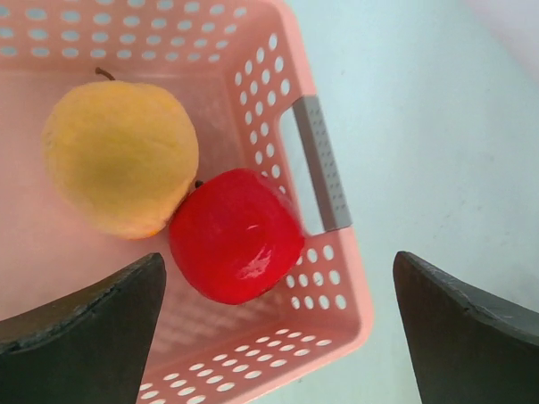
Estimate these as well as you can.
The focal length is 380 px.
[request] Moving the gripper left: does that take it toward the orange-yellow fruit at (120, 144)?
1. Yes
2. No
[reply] 1
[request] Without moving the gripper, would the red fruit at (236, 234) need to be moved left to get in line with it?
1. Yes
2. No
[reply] 2
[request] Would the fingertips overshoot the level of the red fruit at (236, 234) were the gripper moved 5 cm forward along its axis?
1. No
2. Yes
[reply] 2
